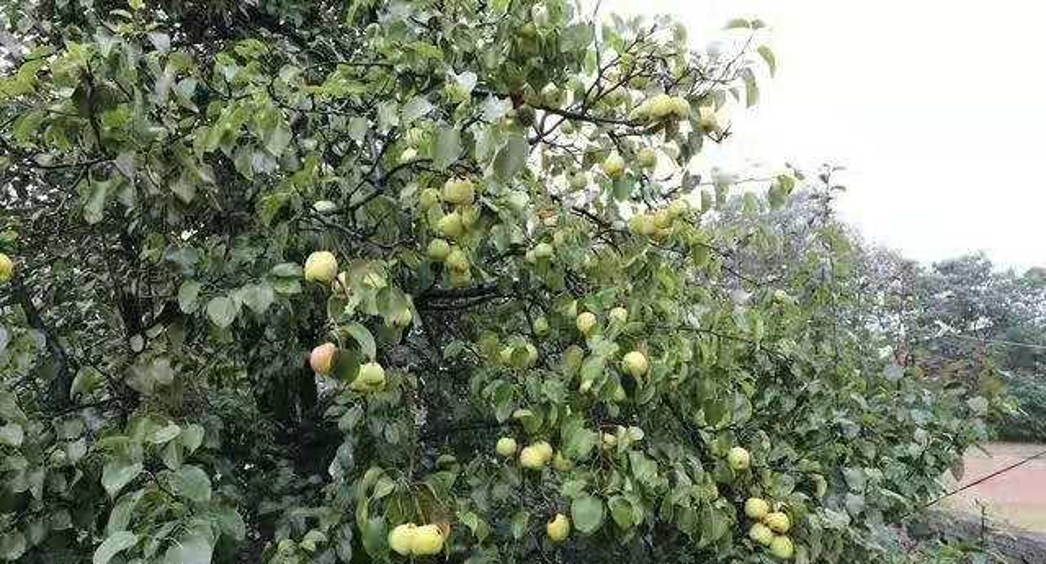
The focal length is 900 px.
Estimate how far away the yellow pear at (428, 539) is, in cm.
133.6
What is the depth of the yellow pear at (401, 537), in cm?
134.1
